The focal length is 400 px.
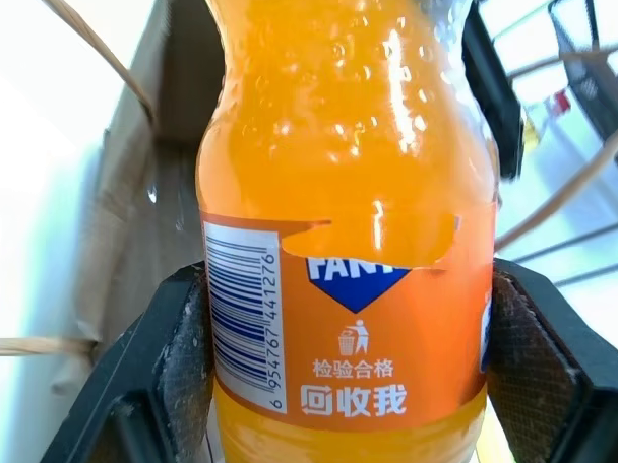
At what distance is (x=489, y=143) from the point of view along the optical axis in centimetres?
7.7

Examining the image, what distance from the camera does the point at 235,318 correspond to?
0.069 m

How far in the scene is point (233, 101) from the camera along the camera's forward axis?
7.4 centimetres

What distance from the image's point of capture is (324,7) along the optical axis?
0.214 ft

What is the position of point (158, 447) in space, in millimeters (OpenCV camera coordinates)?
(-23, 33, 61)

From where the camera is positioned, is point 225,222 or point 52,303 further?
point 52,303

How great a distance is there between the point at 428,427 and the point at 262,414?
0.028 m

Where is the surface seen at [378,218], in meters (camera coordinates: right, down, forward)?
(0.010, -0.002, 0.060)

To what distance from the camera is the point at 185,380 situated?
68mm

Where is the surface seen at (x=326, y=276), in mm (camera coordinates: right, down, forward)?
(3, 7, 61)

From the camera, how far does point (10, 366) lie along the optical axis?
0.568 ft

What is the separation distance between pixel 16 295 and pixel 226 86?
17.4 cm

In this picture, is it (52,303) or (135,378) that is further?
(52,303)

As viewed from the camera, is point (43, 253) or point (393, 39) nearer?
point (393, 39)

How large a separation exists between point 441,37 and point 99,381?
0.260 feet

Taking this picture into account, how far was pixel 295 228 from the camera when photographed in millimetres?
61

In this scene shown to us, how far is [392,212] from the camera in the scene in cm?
6.1

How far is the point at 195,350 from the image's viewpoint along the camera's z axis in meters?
0.074

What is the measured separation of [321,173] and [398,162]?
1.2 centimetres

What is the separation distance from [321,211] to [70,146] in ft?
0.779

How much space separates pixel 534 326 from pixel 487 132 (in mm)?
37
